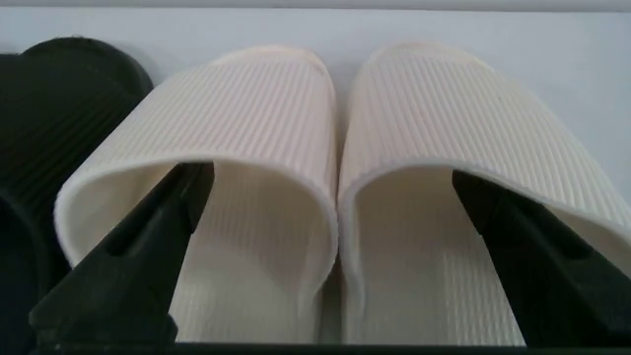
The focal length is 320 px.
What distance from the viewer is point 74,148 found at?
0.14m

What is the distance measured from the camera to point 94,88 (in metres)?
0.17

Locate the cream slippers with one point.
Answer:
(296, 123)

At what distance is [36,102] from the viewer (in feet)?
0.47

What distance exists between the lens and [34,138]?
129 millimetres

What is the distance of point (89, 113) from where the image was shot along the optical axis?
0.510ft

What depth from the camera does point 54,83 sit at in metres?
0.16
